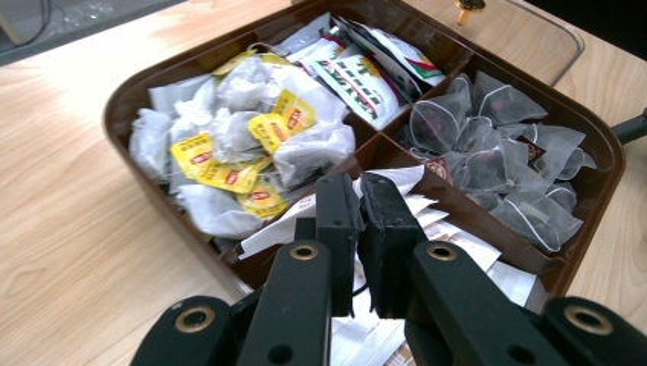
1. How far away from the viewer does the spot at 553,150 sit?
Close to 22.0 cm.
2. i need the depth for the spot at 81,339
The spot at 81,339 sits about 17.7 cm away.
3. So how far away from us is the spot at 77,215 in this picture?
It's 21.3 cm away.
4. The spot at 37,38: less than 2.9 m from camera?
Yes
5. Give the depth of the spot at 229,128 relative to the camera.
It's about 19.0 cm away.
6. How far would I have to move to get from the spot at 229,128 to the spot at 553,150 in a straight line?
My estimate is 21.0 cm.
